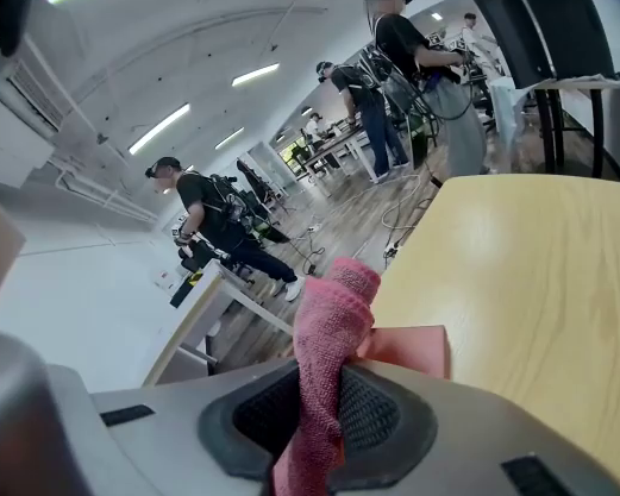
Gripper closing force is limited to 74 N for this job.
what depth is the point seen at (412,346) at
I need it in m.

0.13 m

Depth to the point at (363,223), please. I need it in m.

1.83 m

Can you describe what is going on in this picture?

A gripper holds a rolled-up piece of fabric beside a table in a large room with strip lights on the ceiling. Behind it, several people stand at other tables, some of them wearing caps or headgear and equipment with cables on their backs. The view is tilted, and cables run across the floor.

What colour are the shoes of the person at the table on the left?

Their shoes are white.

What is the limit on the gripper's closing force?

74 N

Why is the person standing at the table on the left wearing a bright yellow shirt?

The shirt of the person at the left table is black, not yellow.

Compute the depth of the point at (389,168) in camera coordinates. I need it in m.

2.40 m

